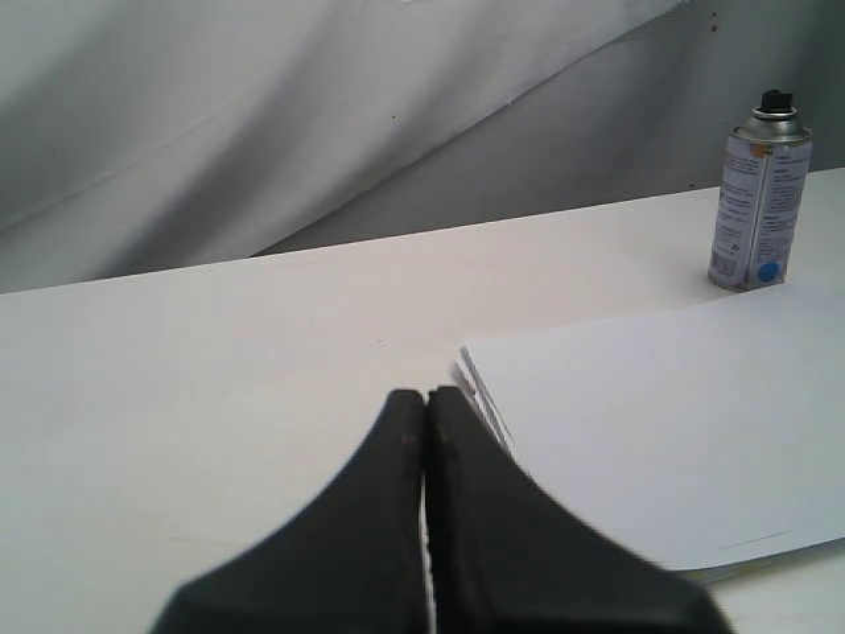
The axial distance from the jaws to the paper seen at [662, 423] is 257 mm.
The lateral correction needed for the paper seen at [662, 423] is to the right.
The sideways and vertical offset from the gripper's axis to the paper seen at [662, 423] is 151 mm to the right and 154 mm down.
